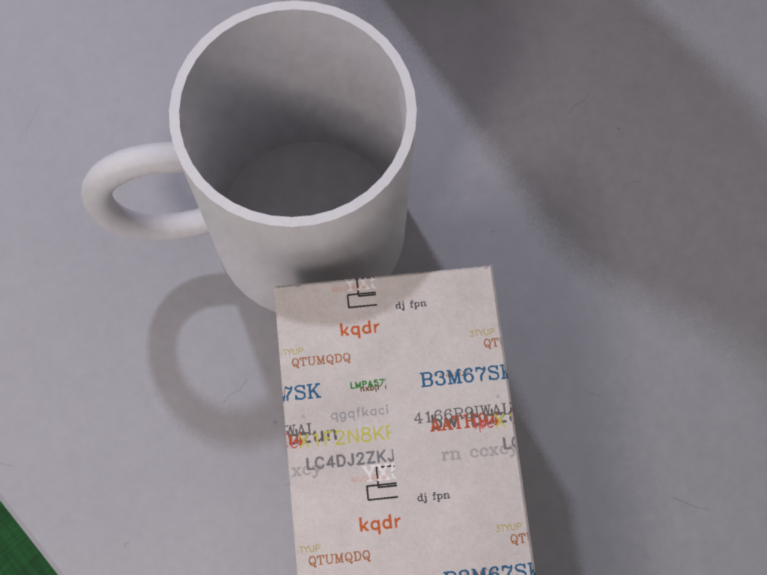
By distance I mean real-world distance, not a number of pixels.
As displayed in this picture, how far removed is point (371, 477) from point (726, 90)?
9.18 inches

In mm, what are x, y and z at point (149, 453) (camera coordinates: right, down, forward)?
(-86, 61, 401)

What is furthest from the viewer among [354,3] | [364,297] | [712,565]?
[354,3]

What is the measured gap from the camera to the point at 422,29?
0.452 metres

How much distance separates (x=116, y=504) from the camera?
396mm

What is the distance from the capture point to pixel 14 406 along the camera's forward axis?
40.5 centimetres

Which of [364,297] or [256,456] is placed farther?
[256,456]

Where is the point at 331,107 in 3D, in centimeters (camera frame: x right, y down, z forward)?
(-1.9, -6.6, 40.0)

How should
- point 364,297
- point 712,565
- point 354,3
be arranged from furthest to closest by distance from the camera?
point 354,3
point 712,565
point 364,297

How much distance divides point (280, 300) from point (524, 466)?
12.2cm

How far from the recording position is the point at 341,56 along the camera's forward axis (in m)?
0.360

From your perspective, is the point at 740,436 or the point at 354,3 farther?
the point at 354,3

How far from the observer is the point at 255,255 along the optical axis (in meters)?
0.352

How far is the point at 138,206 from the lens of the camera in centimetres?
42.8

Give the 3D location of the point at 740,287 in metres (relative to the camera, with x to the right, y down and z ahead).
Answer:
(0.138, 0.000, 0.423)

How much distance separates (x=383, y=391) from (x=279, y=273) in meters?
0.060

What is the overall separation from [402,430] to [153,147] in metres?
0.116

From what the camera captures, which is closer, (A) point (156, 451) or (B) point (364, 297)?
(B) point (364, 297)

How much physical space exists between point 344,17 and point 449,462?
139mm

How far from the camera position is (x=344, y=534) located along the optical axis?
318mm

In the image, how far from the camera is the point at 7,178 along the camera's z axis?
0.431 metres

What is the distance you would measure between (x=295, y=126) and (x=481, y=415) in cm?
14.8

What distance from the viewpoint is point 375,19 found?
45.3 centimetres
